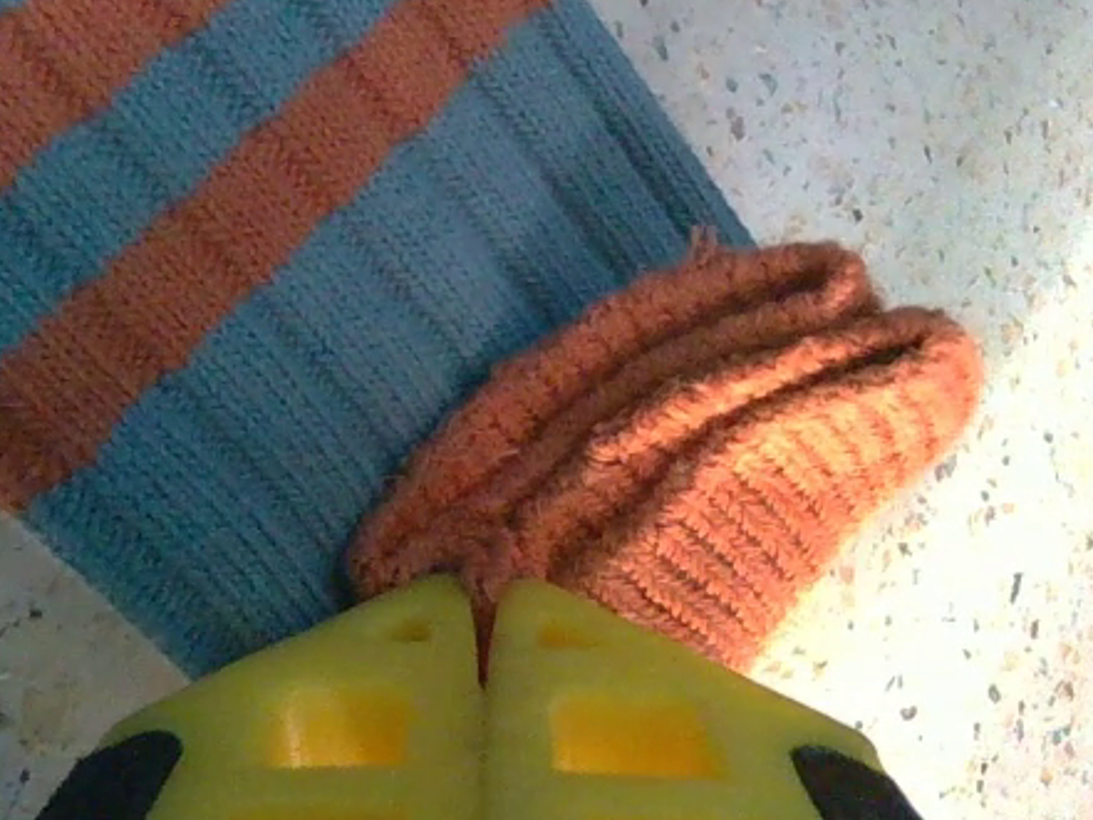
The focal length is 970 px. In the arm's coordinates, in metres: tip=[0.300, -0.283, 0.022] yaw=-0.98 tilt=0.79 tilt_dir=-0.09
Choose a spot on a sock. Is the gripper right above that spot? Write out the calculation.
Sock: pixel (147, 92)
Going straight down, the gripper lands at: (419, 612)
Gap right in the image ≈ -0.033 m
Gap up in the image ≈ 0.049 m
Image right, in the arm's axes = (cos(yaw), sin(yaw)) = (cos(-0.98), sin(-0.98)) = (0.557, -0.830)
Image up, in the arm's axes = (-sin(yaw), cos(yaw)) = (0.830, 0.557)
Move = gap right · image right + gap up · image up = -0.033 · (0.557, -0.830) + 0.049 · (0.830, 0.557) = (0.022, 0.055) m
Goal = tip + move = (0.300, -0.283) + (0.022, 0.055) = (0.322, -0.228) m
Length of the move = √(0.022² + 0.055²) = 0.059 m
Lined up (within 0.02 m)? 0.059 ≥ 0.02, so no
